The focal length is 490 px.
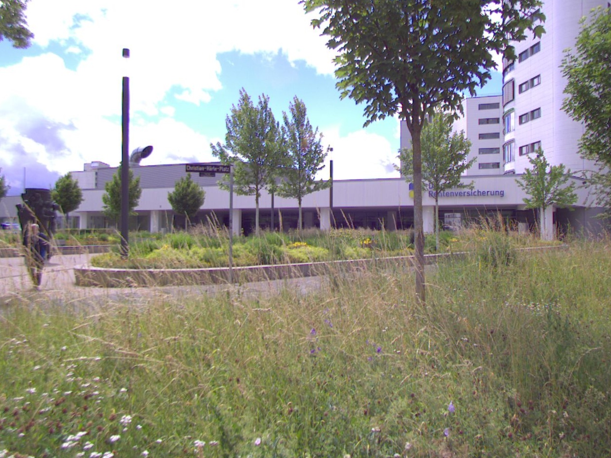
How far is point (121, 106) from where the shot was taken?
13.8 m

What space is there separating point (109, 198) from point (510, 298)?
112ft

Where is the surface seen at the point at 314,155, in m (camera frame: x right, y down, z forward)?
(0.45, -3.31, 22.75)

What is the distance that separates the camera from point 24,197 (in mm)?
22996

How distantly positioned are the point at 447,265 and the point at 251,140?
41.4 feet

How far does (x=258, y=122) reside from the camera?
20.0 meters

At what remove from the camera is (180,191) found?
42093 millimetres

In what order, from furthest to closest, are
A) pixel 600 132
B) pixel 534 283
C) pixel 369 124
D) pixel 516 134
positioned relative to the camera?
pixel 516 134, pixel 600 132, pixel 534 283, pixel 369 124

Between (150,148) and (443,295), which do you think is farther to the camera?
(150,148)

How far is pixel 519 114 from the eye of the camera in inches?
2030

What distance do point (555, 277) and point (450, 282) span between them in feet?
5.24

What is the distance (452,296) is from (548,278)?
2151mm

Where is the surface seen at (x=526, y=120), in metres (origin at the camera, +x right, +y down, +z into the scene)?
(23.42, -11.05, 50.19)

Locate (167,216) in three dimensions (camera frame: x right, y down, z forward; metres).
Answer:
(-16.05, -1.43, 57.59)

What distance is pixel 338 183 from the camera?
45.3 m

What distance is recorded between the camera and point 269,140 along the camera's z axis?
20.0 metres

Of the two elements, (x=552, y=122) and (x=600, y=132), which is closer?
(x=600, y=132)

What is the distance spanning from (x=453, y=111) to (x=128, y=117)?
1065 centimetres

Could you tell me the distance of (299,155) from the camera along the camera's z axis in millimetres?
22669

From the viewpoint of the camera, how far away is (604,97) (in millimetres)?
11320

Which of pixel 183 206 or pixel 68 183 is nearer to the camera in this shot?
pixel 68 183

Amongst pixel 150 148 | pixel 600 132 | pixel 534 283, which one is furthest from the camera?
pixel 150 148

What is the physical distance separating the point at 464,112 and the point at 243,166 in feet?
46.6
